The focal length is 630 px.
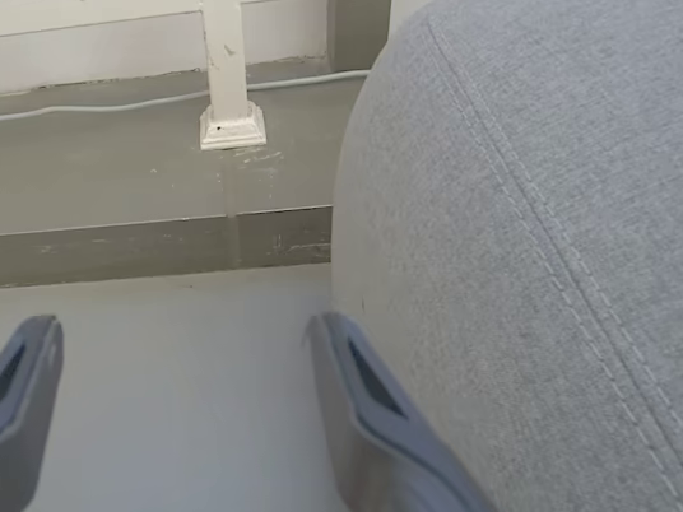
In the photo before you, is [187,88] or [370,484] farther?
[187,88]

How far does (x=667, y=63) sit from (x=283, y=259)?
0.42 m

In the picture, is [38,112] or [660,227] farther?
[38,112]

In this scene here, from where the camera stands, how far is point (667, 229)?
19.7 centimetres

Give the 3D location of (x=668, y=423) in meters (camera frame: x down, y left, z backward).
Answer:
(0.039, -0.073, -0.165)

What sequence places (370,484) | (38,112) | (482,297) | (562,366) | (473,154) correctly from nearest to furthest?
(370,484)
(562,366)
(482,297)
(473,154)
(38,112)

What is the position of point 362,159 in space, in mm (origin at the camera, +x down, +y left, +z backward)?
(-50, -10, -343)

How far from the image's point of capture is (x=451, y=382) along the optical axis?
222 mm

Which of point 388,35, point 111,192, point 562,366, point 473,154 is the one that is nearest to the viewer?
point 562,366

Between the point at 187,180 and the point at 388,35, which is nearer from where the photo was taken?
the point at 187,180

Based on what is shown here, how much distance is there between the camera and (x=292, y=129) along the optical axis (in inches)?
27.50

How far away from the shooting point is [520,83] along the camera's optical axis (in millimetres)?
264

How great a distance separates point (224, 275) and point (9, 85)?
0.47 m

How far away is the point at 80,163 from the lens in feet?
2.13

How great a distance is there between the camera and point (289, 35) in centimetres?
85.6

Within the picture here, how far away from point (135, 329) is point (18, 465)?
0.52 meters

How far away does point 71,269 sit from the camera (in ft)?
1.95

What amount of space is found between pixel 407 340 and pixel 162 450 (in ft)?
0.99

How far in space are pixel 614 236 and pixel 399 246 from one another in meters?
0.09

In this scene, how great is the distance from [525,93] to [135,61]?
691 millimetres

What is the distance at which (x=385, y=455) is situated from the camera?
82mm

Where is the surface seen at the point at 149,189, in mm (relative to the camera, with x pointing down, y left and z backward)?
(-69, 190, -615)

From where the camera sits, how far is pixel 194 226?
0.59m
